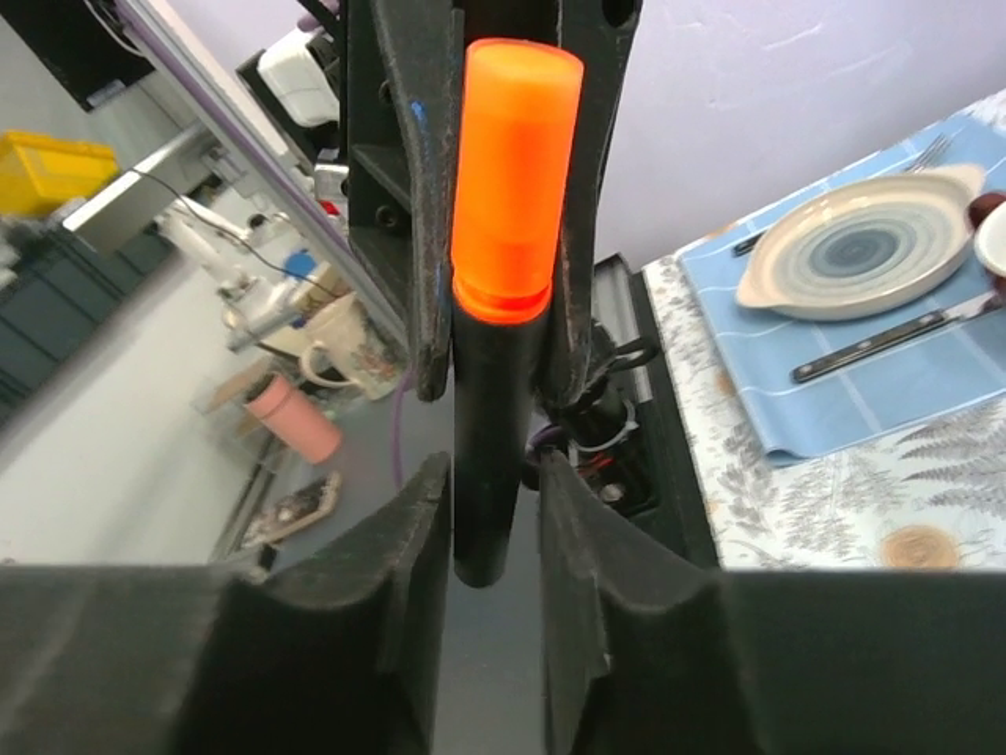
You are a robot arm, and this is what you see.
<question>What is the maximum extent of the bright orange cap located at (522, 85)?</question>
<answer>Probably 3.6 centimeters.</answer>
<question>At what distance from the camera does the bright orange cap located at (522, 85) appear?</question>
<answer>I'd estimate 7.0 centimeters.</answer>
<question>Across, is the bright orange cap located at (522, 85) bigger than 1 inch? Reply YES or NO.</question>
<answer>NO</answer>
